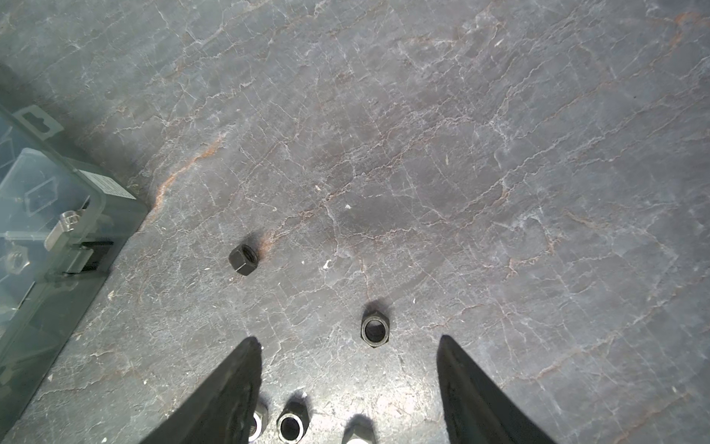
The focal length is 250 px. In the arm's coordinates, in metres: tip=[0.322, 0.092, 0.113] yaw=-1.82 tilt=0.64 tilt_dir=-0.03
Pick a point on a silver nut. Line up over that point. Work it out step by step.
Silver nut: at (260, 421)
Where the gripper would land: (367, 302)
Error right in the image ~ -0.081 m
Error up in the image ~ -0.080 m
Image right, in the arm's axes = (cos(yaw), sin(yaw)) = (cos(-1.82), sin(-1.82)) = (-0.247, -0.969)
Image up, in the arm's axes = (-sin(yaw), cos(yaw)) = (0.969, -0.247)
Move = error right * image right + error up * image up = -0.081 * (-0.247, -0.969) + (-0.080) * (0.969, -0.247) = (-0.058, 0.098) m
Target = tip + move = (0.322, 0.092) + (-0.058, 0.098) = (0.264, 0.190) m
Length of the move = sqrt((-0.058)**2 + 0.098**2) = 0.114 m
Lined up already (within 0.02 m)? 0.114 >= 0.02, so no
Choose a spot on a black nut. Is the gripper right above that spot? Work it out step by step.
Black nut: at (242, 256)
Where the gripper would land: (367, 302)
Error right in the image ~ -0.092 m
Error up in the image ~ 0.034 m
Image right, in the arm's axes = (cos(yaw), sin(yaw)) = (cos(-1.82), sin(-1.82)) = (-0.247, -0.969)
Image up, in the arm's axes = (-sin(yaw), cos(yaw)) = (0.969, -0.247)
Move = error right * image right + error up * image up = -0.092 * (-0.247, -0.969) + 0.034 * (0.969, -0.247) = (0.056, 0.081) m
Target = tip + move = (0.322, 0.092) + (0.056, 0.081) = (0.378, 0.173) m
Length of the move = sqrt(0.056**2 + 0.081**2) = 0.098 m
Lined up (within 0.02 m)? 0.098 >= 0.02, so no
